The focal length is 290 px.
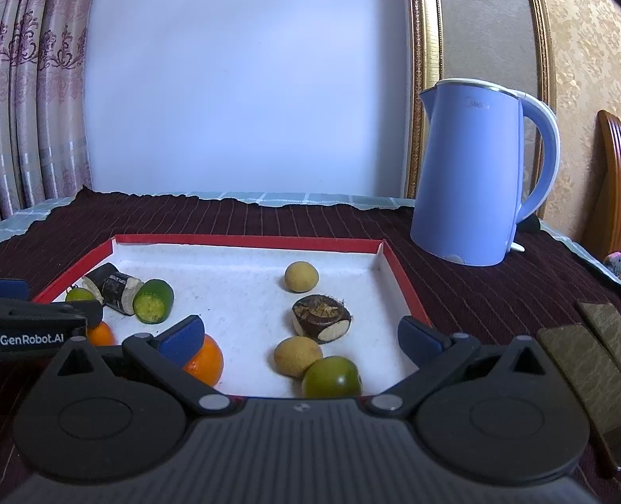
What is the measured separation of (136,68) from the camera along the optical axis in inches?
30.02

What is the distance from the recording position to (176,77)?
30.16 inches

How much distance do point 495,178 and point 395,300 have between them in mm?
212

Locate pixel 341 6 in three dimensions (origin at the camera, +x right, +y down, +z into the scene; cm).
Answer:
(9.5, -68.5, 60.9)

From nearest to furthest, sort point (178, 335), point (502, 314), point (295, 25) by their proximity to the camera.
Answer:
1. point (178, 335)
2. point (502, 314)
3. point (295, 25)

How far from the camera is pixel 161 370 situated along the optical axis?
0.217 feet

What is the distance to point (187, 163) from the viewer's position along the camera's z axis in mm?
887

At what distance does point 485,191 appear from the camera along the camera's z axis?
31.1 cm

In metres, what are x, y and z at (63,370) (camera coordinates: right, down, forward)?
(-0.069, 0.034, 0.056)

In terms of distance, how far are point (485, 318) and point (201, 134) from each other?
902mm

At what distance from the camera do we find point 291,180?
2.811 feet

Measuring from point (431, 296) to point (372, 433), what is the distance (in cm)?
25.4

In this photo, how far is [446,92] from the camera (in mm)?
302

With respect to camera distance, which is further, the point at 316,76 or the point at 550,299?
the point at 316,76

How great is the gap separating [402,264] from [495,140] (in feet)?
0.643

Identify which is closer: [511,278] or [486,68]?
[511,278]

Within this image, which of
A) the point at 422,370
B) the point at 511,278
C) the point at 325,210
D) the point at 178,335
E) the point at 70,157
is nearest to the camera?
the point at 422,370

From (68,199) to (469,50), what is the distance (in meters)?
1.150

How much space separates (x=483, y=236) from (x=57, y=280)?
0.484 meters

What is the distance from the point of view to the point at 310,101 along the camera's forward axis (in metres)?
0.748

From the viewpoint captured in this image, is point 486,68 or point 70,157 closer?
point 486,68

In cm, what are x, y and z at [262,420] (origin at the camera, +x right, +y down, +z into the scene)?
(-0.9, 3.4, 5.2)

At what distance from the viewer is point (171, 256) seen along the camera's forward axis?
30.8cm
